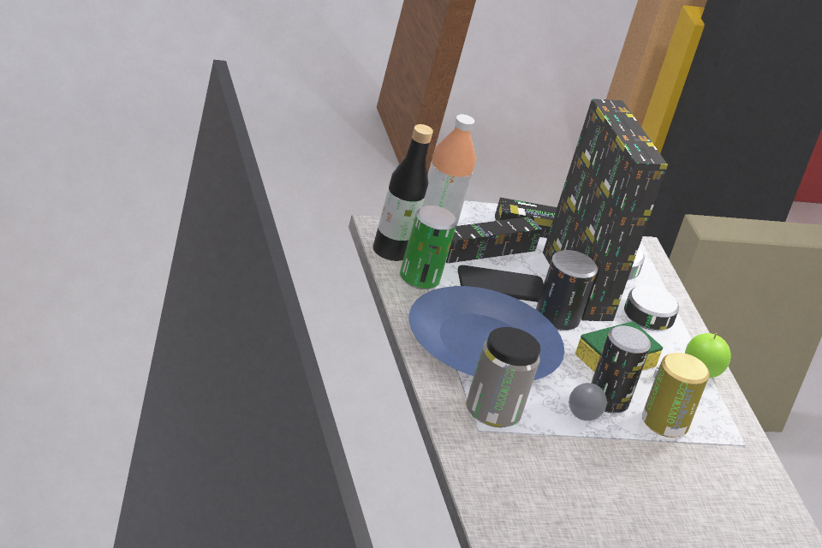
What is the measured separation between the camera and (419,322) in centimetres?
323.5

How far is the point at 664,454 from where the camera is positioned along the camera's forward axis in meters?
3.13

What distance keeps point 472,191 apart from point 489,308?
86.89 inches

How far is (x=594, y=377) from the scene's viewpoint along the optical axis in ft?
10.41

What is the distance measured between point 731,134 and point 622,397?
6.769ft

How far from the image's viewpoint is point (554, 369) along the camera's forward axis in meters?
3.21

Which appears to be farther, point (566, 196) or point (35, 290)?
point (35, 290)

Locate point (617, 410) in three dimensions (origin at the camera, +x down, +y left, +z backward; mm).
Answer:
(206, -312, -3174)

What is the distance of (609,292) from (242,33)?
280.2 centimetres

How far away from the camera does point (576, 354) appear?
3283 millimetres

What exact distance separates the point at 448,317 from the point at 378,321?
1.63 m

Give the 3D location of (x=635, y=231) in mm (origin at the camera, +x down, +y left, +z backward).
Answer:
(-66, -352, -3295)

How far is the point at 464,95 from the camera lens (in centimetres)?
595.0

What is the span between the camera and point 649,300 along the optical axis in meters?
3.41

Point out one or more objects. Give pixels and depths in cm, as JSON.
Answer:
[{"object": "bottle", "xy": [403, 198], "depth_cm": 333.0}, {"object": "ball", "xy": [587, 402], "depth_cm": 311.1}]

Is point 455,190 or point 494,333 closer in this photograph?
point 494,333

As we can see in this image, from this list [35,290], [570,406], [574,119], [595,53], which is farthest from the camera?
[595,53]

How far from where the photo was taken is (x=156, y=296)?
4.79 m
